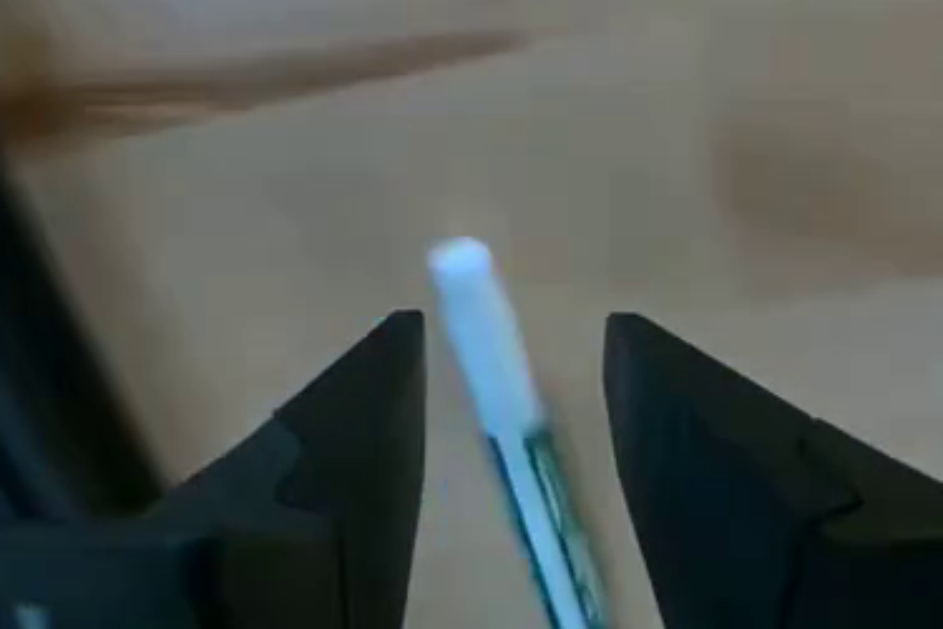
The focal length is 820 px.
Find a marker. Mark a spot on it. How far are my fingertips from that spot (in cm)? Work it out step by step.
Where the fingertips would meet: pixel (529, 357), depth: about 11.0 cm
Marker: pixel (479, 315), depth: about 13.3 cm
Ahead = object depth - fingertip depth = 13.3 - 11.0 = 2.3 cm
Right of the fingertips: about -0.6 cm
Down from the fingertips: about -0.3 cm
Straight-line distance = sqrt(ahead^2 + right^2 + down^2) = sqrt(2.3^2 + (-0.6)^2 + (-0.3)^2) = 2.4 cm
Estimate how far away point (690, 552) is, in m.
0.078
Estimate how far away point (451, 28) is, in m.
0.111
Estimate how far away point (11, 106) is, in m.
0.129
